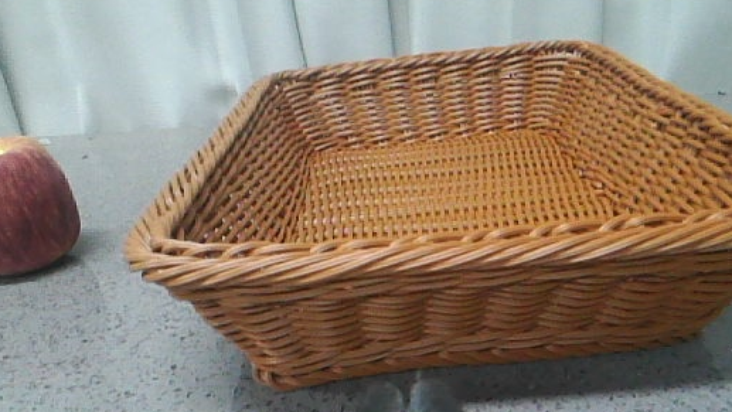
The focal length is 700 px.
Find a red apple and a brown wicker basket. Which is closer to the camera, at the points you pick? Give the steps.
Red apple: pixel (7, 207), depth ≈ 34.9 cm
Brown wicker basket: pixel (484, 282), depth ≈ 22.2 cm
Depths: 22.2 < 34.9
Closer: brown wicker basket
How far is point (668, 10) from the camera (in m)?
0.59
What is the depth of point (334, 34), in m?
0.61
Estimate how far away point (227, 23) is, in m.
0.61
